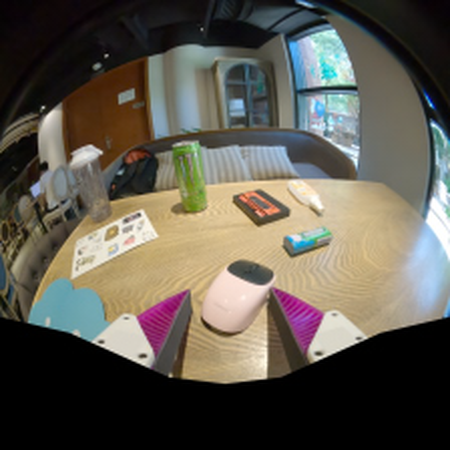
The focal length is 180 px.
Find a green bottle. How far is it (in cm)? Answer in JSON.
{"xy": [187, 163], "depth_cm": 32.9}
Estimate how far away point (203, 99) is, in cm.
219.7
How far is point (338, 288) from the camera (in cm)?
19.1
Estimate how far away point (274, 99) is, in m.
2.053
